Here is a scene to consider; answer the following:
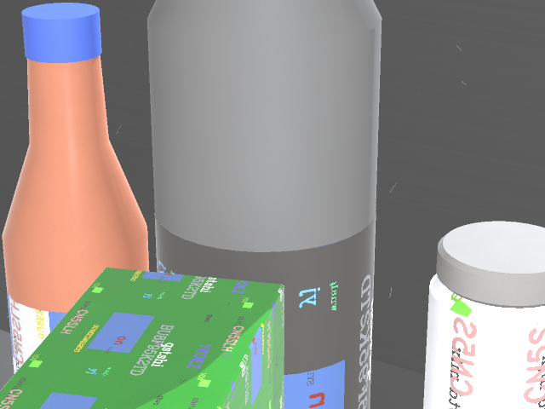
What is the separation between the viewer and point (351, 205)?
45.5 centimetres

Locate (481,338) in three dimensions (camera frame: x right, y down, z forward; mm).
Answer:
(83, 53, 485)

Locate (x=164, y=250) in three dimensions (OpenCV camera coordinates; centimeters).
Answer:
(-4.2, 1.8, 47.2)

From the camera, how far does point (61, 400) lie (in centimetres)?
34.1

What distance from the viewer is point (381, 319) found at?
3.174ft

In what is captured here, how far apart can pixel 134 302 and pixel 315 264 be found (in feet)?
0.269

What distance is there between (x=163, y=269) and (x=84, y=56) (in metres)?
0.088

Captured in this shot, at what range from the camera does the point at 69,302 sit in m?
0.489

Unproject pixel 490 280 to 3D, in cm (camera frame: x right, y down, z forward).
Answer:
(8.5, 3.0, 47.7)

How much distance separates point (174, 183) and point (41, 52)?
74 millimetres

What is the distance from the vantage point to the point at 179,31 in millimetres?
430

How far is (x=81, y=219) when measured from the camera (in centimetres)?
48.2

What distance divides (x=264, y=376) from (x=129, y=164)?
2.251 ft

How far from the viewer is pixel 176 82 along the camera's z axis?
437mm

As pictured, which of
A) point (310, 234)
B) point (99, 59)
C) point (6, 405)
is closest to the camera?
point (6, 405)

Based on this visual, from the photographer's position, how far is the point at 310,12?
42.3 centimetres

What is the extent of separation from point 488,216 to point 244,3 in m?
0.501

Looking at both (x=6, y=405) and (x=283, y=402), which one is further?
(x=283, y=402)

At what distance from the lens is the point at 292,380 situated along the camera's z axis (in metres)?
0.468

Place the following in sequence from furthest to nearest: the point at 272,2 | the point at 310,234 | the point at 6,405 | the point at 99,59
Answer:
the point at 99,59 → the point at 310,234 → the point at 272,2 → the point at 6,405

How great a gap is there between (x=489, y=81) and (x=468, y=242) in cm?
36.9

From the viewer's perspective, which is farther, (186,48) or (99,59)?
(99,59)

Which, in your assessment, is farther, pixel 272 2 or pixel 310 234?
pixel 310 234
